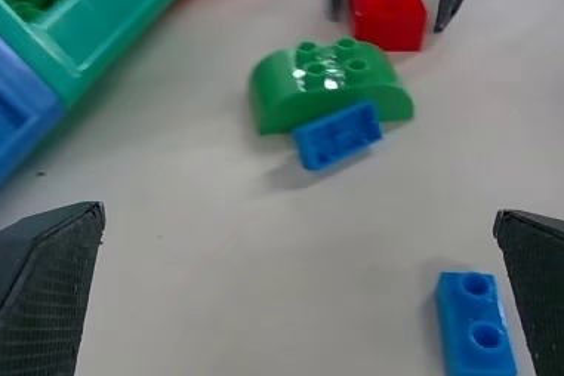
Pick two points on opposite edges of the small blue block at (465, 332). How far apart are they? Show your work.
Real size: about 1.7 cm
Edges: (442, 335), (505, 327)
Apparent size = sqrt((505 - 442)^2 + (335 - 327)^2) = 64 px
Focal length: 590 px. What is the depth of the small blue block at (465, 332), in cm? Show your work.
Depth = focal length * real size / apparent size = 590 * 1.7 / 64 = 15.7 cm
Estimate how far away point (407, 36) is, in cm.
25.6
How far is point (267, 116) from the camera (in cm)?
22.1
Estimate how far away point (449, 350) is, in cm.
15.4
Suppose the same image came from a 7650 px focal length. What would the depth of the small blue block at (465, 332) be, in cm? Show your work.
Depth = focal length * real size / apparent size = 7650 * 1.7 / 64 = 203.2 cm
